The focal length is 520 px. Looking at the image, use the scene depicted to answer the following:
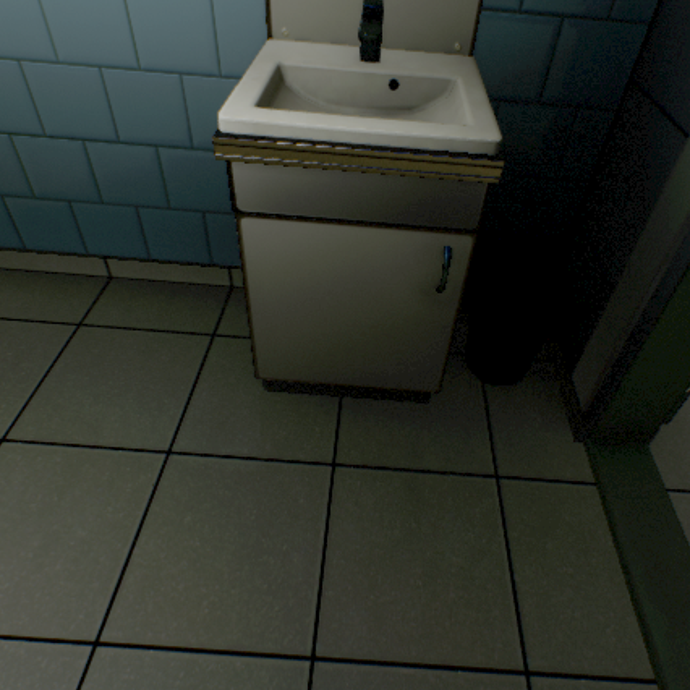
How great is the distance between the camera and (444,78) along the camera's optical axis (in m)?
1.29

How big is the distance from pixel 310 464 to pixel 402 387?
371 millimetres

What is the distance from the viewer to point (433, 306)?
142 centimetres

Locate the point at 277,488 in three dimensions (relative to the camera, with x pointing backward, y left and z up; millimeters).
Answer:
(-1570, 191, -409)

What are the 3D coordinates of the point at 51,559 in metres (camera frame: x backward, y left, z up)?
(-1.42, 0.75, -0.54)

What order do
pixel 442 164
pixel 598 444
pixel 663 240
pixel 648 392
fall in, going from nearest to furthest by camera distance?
pixel 442 164 < pixel 663 240 < pixel 648 392 < pixel 598 444

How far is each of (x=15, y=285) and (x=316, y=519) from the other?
157 centimetres

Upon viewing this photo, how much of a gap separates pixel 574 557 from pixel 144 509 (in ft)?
3.91

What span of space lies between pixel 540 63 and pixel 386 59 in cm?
48

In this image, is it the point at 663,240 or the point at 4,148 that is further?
the point at 4,148

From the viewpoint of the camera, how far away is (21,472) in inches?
62.5

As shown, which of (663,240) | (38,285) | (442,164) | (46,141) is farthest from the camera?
(38,285)

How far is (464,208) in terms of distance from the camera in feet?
3.86

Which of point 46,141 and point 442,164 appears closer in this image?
point 442,164

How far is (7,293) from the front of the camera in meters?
2.10

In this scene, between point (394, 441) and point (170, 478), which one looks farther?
point (394, 441)

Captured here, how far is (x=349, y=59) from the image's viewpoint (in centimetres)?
134

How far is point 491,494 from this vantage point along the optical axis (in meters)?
1.57

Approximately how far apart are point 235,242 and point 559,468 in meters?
1.41

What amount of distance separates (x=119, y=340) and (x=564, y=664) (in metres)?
1.69

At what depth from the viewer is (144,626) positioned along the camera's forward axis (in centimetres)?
133

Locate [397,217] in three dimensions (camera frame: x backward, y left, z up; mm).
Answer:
(-1212, -128, 308)

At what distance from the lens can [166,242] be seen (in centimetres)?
206
